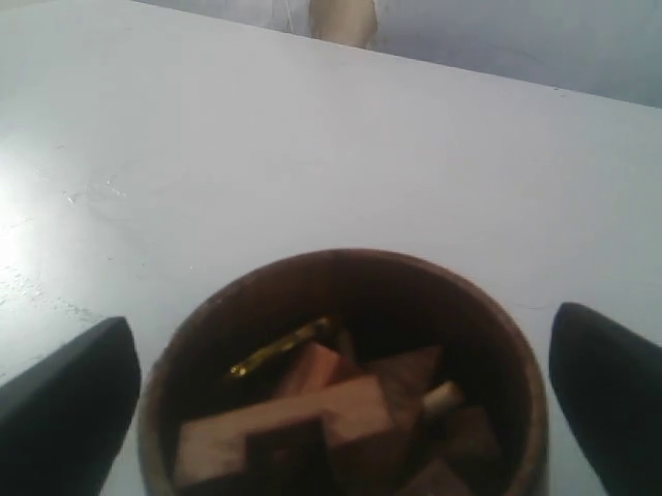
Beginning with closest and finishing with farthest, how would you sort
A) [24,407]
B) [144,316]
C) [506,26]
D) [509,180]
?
1. [24,407]
2. [144,316]
3. [509,180]
4. [506,26]

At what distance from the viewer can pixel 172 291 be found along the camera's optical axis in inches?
9.33

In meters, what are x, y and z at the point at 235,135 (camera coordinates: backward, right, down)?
(-0.386, -0.072, -0.067)

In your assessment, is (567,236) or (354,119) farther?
(354,119)

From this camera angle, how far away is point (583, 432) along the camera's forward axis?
107mm

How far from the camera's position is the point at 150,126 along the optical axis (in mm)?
408

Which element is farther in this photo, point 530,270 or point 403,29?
point 403,29

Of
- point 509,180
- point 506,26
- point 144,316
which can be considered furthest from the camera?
point 506,26

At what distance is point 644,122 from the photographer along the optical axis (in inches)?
15.14

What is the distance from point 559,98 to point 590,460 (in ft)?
1.26

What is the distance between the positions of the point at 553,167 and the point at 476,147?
5.3cm

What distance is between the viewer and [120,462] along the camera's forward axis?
0.17m

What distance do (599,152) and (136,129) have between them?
0.34 meters

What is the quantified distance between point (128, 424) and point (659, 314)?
20.8cm

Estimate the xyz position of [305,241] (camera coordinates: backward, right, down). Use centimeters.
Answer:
(-26.7, -1.3, 0.9)

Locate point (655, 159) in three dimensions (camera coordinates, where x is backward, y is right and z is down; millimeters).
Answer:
(-334, 211, -42)

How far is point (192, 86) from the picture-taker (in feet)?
1.60

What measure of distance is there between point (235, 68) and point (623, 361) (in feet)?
1.63

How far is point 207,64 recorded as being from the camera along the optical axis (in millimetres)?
542

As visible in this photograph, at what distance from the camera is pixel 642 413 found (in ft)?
0.29

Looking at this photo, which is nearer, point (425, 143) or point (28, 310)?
point (28, 310)

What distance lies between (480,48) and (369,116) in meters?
0.16

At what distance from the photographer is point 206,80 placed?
500 millimetres
